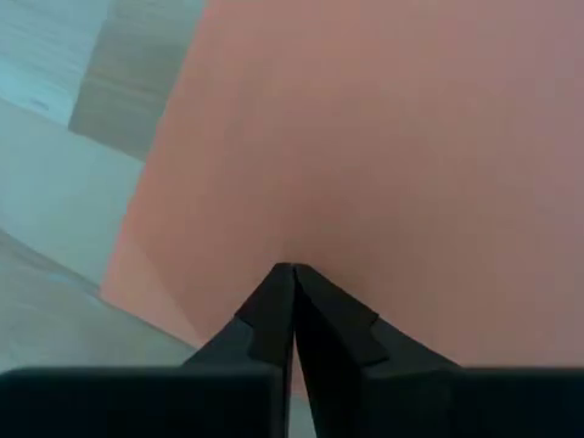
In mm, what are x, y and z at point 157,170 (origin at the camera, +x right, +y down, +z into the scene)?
(-35, -12, 100)

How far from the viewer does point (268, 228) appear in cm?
10.2

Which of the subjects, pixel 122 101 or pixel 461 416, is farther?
pixel 122 101

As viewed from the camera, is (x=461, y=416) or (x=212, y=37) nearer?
(x=461, y=416)

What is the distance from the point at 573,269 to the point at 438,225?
34 millimetres

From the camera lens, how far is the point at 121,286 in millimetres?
104

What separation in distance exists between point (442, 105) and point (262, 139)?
0.044m

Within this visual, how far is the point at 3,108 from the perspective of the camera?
98 mm

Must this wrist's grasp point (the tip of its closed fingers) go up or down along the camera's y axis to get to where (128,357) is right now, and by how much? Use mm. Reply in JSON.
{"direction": "down", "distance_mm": 20}

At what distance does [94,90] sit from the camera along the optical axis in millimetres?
97

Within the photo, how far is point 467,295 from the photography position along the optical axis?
0.104 metres

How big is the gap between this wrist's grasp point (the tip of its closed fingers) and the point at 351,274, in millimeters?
15

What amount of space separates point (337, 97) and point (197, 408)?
8.1cm

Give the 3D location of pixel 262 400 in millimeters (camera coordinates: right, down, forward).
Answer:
(-3, 16, 34)

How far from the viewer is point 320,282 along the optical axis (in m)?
0.091

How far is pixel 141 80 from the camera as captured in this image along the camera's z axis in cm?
9.7

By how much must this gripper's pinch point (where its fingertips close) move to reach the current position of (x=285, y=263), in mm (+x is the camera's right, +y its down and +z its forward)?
(-4, -7, -6)

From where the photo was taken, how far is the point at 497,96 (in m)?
0.097

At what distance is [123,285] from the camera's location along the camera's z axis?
0.341ft

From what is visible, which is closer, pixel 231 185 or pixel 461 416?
pixel 461 416

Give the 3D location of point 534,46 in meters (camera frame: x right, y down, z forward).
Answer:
(0.055, -0.039, 0.095)

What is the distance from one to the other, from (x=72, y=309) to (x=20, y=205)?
32 mm

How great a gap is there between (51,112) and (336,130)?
0.073 m

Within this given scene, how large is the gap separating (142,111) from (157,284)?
45 millimetres

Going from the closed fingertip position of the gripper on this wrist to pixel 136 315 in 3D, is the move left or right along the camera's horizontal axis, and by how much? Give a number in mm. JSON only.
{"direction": "left", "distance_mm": 44}
